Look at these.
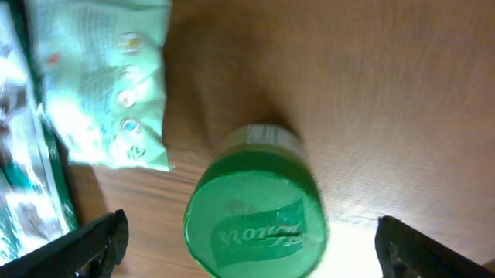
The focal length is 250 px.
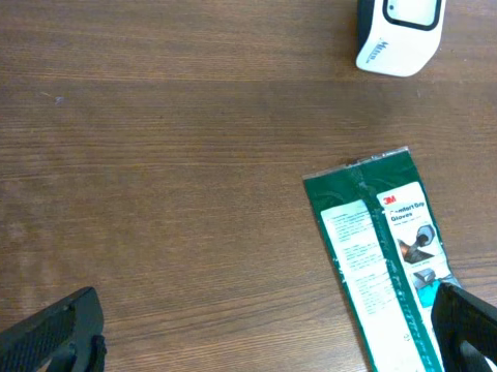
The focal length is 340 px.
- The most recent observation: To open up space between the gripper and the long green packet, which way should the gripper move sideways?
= left
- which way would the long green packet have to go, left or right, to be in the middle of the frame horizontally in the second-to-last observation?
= right
